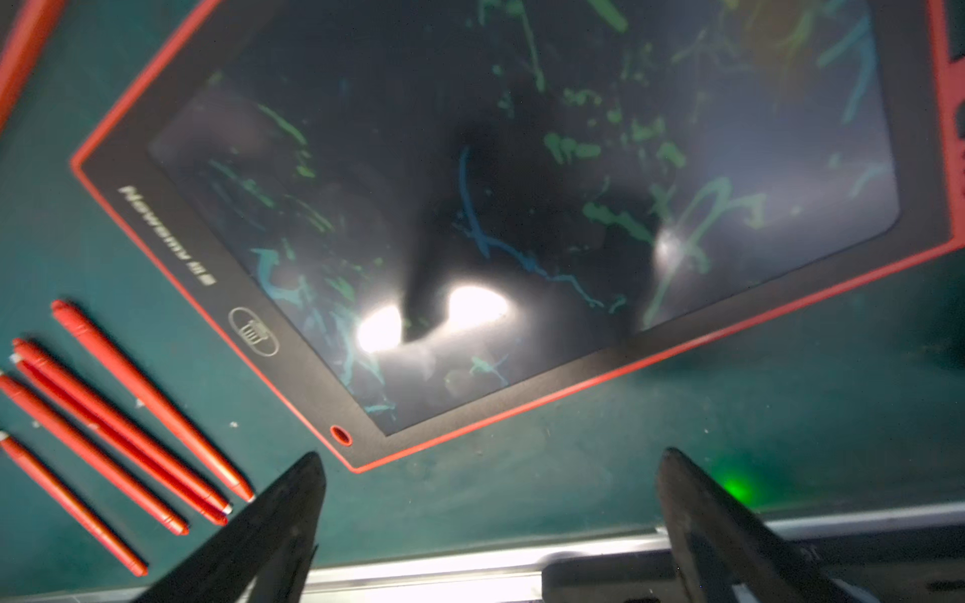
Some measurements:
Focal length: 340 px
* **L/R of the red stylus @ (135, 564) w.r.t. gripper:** left
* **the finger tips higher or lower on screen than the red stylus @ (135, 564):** higher
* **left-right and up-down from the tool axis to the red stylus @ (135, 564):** 220 millimetres to the left, 156 millimetres down
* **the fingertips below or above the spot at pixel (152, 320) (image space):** below
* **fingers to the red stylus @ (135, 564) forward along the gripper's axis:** 53 millimetres
